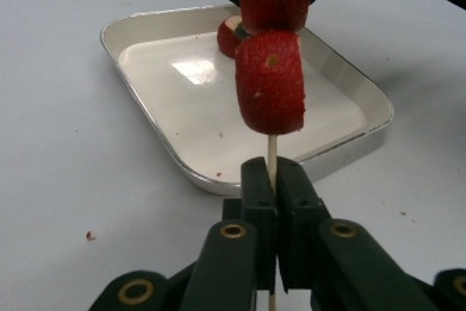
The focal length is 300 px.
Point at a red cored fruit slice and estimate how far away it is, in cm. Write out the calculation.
Pixel: (270, 84)
Edge pixels: (265, 32), (274, 133)
Size in the image = sqrt((274 - 265)**2 + (133 - 32)**2) = 101 px
Real size ~ 2.5 cm
Distance from the camera = focal length * real size / size in the image = 300 * 2.5 / 101 = 7.4 cm
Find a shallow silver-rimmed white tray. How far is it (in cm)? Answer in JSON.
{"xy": [174, 66], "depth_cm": 20.2}
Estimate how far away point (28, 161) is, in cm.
14.0
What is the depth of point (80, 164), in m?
0.144
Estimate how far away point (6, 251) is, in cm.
11.4
